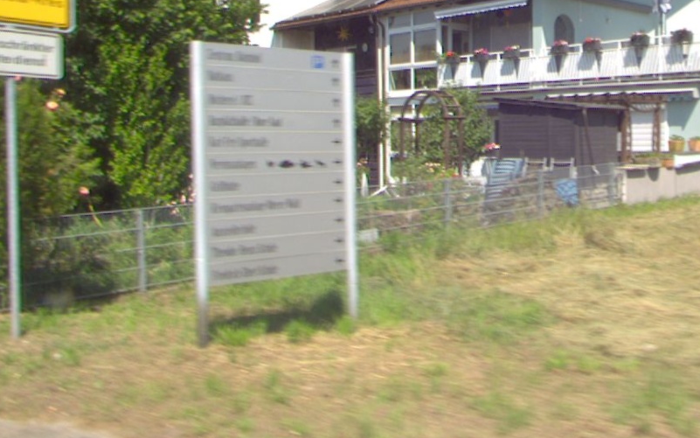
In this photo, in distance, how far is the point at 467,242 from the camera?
1149 centimetres

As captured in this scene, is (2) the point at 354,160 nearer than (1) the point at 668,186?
Yes

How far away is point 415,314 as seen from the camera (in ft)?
27.9

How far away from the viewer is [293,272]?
7148mm

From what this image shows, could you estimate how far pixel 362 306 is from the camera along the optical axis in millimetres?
8449

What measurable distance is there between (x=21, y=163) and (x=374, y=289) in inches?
150

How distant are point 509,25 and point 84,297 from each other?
746 inches

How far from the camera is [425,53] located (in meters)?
30.1

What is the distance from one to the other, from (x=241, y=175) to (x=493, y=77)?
1967 cm

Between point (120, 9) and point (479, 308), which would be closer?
point (479, 308)

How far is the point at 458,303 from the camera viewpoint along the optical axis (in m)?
8.98

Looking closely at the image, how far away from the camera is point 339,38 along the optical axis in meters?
34.0

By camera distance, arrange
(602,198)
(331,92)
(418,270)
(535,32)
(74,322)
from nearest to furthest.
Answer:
(331,92), (74,322), (418,270), (602,198), (535,32)

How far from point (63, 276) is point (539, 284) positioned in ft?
16.6

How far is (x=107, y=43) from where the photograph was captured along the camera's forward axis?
41.1ft

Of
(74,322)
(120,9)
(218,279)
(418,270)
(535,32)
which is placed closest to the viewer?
(218,279)

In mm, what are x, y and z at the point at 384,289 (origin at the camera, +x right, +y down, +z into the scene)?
(430, 776, 9931)

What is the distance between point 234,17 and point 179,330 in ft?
26.0

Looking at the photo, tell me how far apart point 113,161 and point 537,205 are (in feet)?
22.7

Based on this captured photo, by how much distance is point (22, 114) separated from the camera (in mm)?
8382

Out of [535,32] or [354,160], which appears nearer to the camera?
[354,160]

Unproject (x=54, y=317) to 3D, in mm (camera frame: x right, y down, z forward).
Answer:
(-2486, 802, 7968)

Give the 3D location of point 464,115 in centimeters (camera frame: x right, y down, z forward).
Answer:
(227, -194, 1667)
